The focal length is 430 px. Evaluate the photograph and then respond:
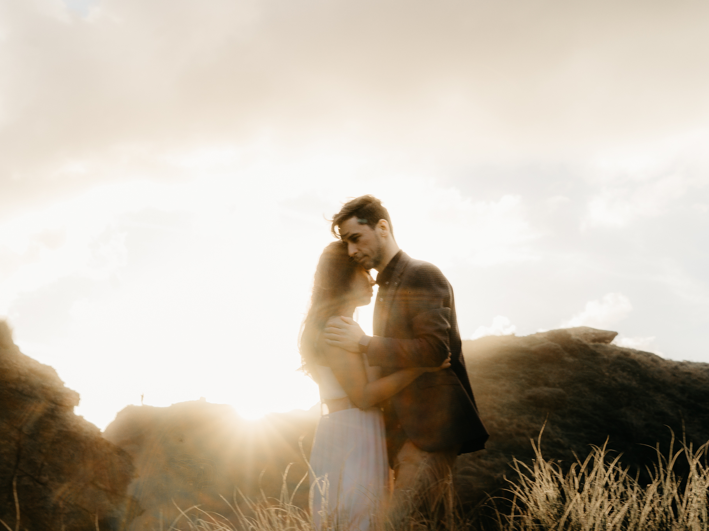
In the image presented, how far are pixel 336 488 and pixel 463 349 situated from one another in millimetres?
4220

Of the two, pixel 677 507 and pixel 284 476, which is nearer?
pixel 284 476

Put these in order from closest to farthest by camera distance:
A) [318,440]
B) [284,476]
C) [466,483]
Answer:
[284,476]
[318,440]
[466,483]

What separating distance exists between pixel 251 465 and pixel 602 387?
4677 millimetres

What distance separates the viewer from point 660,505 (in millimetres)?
3040

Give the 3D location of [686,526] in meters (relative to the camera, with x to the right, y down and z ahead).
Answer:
(2.03, 1.60, 2.62)

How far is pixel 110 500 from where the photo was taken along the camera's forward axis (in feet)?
17.1

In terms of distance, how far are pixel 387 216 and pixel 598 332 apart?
5285 millimetres

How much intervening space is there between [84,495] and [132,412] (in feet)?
4.34

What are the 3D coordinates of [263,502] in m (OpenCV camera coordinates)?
(-0.72, 1.88, 3.43)

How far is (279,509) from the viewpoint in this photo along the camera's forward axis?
2547 millimetres

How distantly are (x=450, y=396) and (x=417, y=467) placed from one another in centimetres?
44

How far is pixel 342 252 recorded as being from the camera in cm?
302

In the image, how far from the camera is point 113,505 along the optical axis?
5.22 metres

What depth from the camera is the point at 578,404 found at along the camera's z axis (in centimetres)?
536

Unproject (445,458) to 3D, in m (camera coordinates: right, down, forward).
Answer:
(0.54, 1.14, 2.54)

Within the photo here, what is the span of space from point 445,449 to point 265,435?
3997 mm

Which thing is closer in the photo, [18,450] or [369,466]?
[369,466]

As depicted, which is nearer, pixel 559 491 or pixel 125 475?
pixel 559 491

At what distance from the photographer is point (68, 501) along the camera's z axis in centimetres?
485

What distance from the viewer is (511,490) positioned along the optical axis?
318 cm

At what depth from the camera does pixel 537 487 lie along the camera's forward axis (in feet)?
9.54

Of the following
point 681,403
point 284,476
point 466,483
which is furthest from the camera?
point 681,403
